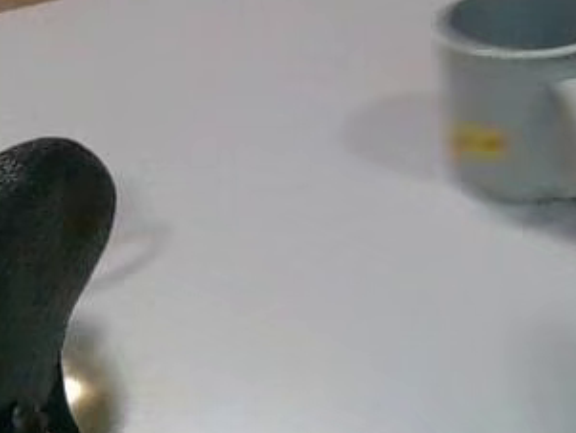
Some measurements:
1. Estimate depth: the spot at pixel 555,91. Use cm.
Its depth is about 31.2 centimeters.
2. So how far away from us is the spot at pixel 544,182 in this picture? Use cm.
34.0 centimeters or so.
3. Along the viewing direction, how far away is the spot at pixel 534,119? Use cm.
32.3 centimeters from the camera.
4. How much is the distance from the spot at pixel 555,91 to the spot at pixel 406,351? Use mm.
Best guess: 120 millimeters.
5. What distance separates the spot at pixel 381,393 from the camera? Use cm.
It's about 29.4 centimeters away.
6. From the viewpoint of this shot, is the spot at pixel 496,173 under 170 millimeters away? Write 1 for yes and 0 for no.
0
